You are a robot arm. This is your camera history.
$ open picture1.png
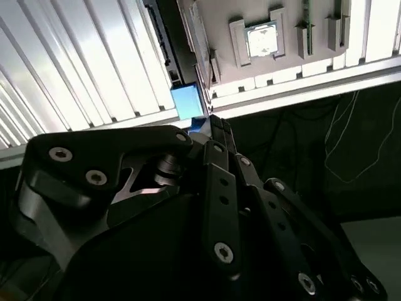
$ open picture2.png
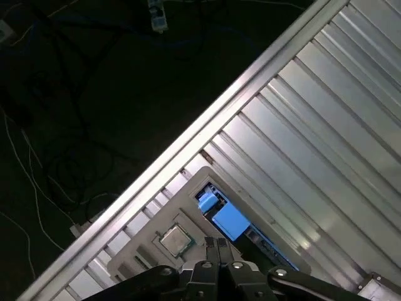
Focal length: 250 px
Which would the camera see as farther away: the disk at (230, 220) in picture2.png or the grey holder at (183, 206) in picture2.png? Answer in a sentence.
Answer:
That would be the grey holder.
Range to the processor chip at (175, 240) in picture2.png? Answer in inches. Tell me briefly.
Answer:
Roughly 13.3 inches.
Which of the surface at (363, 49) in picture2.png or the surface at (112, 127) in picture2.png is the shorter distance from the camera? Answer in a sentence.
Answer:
That's the surface at (363, 49) in picture2.png.
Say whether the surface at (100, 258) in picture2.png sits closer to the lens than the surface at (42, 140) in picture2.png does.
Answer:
yes
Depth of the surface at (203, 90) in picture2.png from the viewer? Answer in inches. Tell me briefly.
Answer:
Around 47.3 inches.
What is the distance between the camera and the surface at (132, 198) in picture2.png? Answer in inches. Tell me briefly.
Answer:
About 14.3 inches.
